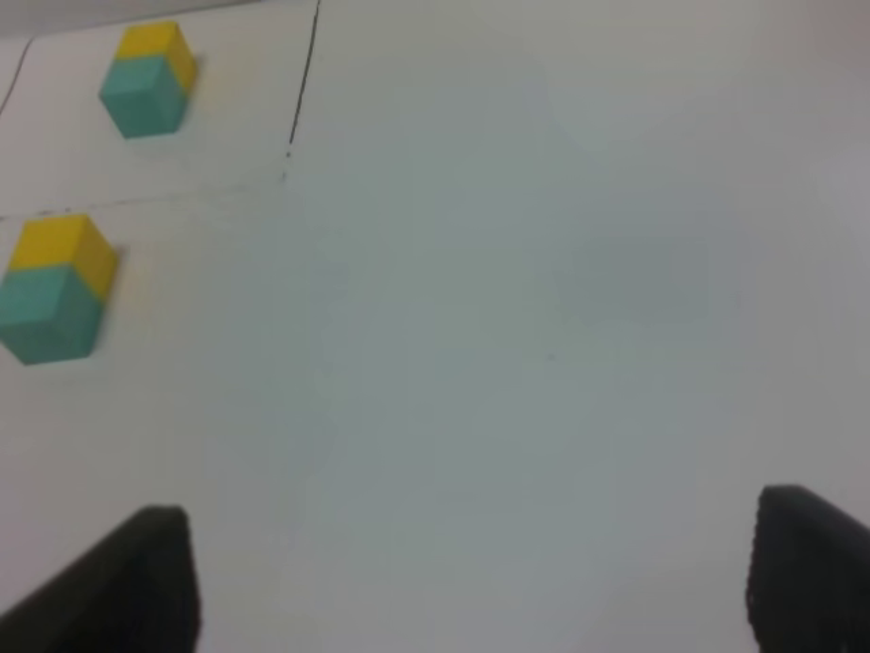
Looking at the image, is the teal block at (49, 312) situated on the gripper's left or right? Left
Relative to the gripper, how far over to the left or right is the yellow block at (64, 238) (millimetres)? 211 mm left
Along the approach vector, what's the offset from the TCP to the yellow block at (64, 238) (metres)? 0.382 m
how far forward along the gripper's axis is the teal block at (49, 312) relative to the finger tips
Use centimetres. 33.4 cm
